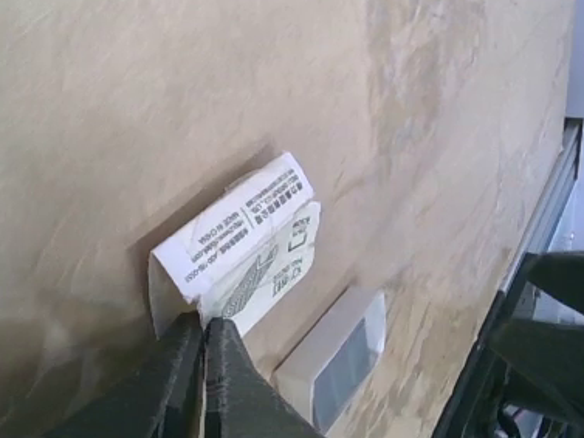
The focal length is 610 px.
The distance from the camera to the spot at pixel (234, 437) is 0.075 m.
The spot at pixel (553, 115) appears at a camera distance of 0.547 m.
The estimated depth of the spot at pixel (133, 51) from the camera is 0.122 m.
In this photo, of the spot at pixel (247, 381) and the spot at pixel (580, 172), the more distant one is the spot at pixel (580, 172).
